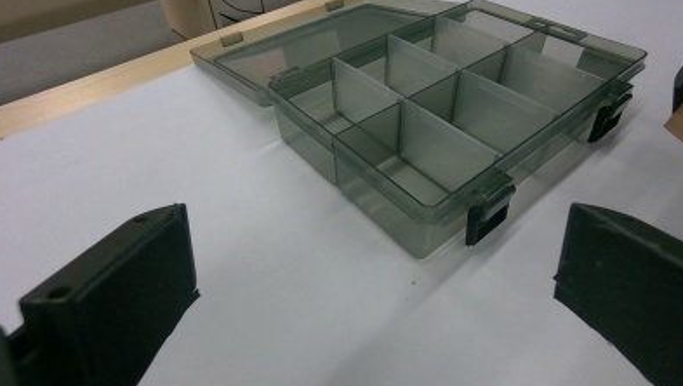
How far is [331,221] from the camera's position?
20.5 cm

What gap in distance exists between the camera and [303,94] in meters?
0.240

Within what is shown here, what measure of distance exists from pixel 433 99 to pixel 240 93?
0.492ft

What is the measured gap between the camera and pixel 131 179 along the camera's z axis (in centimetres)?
23.3

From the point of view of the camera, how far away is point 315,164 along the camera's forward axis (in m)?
0.227

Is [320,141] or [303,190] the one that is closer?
[320,141]

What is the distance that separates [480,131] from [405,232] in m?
0.095

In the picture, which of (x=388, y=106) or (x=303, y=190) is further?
(x=303, y=190)

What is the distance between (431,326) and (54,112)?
355 mm

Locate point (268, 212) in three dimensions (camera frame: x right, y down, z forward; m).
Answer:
(-0.040, 0.011, 0.210)

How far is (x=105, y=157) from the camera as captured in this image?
24.9 centimetres

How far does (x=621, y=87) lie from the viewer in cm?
21.4

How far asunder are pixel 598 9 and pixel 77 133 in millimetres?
482

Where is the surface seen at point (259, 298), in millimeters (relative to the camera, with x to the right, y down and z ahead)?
(-38, 49, 175)

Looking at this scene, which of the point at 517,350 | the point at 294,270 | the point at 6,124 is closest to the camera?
the point at 517,350

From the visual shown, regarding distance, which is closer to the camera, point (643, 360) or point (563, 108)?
point (643, 360)

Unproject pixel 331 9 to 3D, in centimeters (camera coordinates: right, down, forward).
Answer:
(-1.1, -18.9, 38.7)

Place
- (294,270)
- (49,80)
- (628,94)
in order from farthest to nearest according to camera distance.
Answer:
(49,80), (628,94), (294,270)

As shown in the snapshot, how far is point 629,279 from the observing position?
0.209 ft

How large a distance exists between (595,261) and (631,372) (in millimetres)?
116

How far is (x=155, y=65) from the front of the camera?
1.239 ft

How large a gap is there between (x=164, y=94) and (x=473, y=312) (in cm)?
27.2

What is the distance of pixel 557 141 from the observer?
20.9 cm
